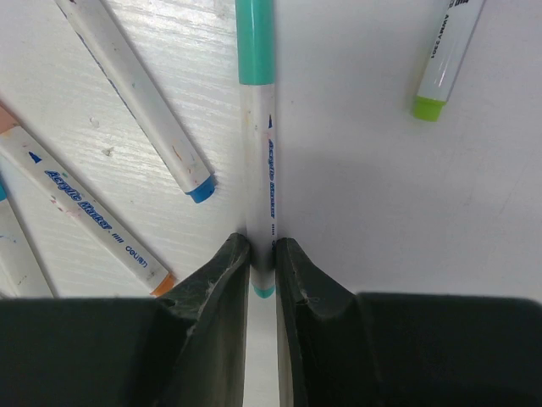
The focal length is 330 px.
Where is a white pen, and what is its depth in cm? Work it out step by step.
Position in the image: (258, 162)
Edges: (244, 149), (274, 147)
Apparent size = √((274 − 244)² + (149 − 147)²) = 30 px
Actual size ≈ 1.1 cm
Depth = focal length × actual size ÷ apparent size = 330 × 1.1 ÷ 30 = 12.1 cm
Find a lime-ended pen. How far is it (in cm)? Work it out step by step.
Position in the image: (445, 59)
Edges: (431, 52), (461, 63)
Apparent size = √((461 − 431)² + (63 − 52)²) = 32 px
Actual size ≈ 1.1 cm
Depth = focal length × actual size ÷ apparent size = 330 × 1.1 ÷ 32 = 11.3 cm
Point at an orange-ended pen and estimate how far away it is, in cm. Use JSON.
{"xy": [85, 208], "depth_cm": 13.9}
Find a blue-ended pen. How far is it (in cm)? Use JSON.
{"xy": [136, 94], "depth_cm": 11.9}
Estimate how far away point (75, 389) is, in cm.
2.8
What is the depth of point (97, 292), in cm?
16.4
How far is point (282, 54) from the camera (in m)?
0.119
